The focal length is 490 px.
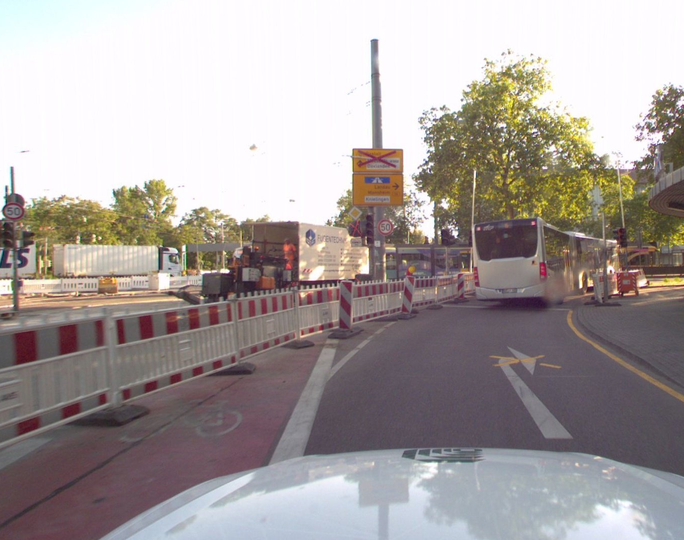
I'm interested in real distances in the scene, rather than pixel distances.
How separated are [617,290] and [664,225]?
46.9 metres

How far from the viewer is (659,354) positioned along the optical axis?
694 centimetres

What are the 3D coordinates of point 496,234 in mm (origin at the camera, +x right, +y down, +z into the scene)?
(5166, -1160, 15628)

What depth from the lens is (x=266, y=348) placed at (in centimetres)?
842

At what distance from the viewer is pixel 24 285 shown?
38193mm

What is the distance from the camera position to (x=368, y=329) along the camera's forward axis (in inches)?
450

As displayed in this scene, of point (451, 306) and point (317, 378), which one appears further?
point (451, 306)

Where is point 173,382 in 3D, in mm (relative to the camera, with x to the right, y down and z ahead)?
(-1876, 1289, 6230)

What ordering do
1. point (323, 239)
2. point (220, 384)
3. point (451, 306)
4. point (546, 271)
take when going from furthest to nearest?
point (323, 239)
point (451, 306)
point (546, 271)
point (220, 384)

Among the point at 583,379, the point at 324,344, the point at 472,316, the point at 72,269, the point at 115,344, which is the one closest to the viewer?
the point at 115,344

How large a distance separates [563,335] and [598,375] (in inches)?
155

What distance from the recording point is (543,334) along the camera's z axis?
33.3 ft

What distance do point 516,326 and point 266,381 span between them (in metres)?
7.18

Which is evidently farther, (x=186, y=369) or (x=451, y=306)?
(x=451, y=306)

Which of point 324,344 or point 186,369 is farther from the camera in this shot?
point 324,344

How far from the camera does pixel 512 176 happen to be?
29829 mm

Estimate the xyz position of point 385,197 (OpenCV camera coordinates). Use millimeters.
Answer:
(1755, -2653, 18250)

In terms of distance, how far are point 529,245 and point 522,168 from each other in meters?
13.6

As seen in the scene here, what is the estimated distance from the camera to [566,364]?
6.96 m

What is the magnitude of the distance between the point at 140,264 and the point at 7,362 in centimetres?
4700

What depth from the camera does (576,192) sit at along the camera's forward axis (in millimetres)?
28895

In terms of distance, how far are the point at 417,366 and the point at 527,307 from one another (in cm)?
1089

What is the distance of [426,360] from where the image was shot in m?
7.71
